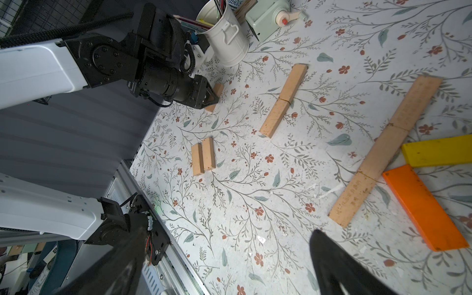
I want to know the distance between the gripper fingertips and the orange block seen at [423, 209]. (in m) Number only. 0.254
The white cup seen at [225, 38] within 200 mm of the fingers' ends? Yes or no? no
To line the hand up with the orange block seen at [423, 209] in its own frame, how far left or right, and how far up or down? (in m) 0.231 right and 0.064 down
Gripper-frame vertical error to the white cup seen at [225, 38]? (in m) 0.121 up
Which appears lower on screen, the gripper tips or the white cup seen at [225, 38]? the gripper tips
